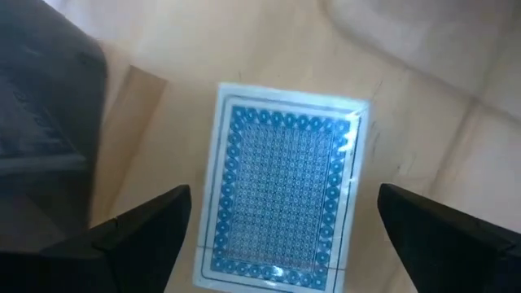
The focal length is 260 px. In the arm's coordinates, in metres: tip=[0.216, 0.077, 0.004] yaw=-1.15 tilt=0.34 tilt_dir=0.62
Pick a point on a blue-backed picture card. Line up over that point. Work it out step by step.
Blue-backed picture card: pixel (285, 191)
Where the gripper would land: (287, 193)
Gap right in the picture ~ -0.001 m
Gap up in the picture ~ 0.000 m
Picture right, in the arm's axes = (cos(yaw), sin(yaw)) = (cos(-1.15), sin(-1.15)) = (0.408, -0.913)
Picture up, in the arm's axes = (-sin(yaw), cos(yaw)) = (0.913, 0.408)
Move = gap right * picture right + gap up * picture up = -0.001 * (0.408, -0.913) + 0.000 * (0.913, 0.408) = (0.000, 0.001) m
New position = tip + move = (0.216, 0.077) + (0.000, 0.001) = (0.216, 0.078) m
Distance to move = sqrt(0.000**2 + 0.001**2) = 0.001 m
Lined up before the move (within 0.02 m)? 0.001 < 0.02, so yes
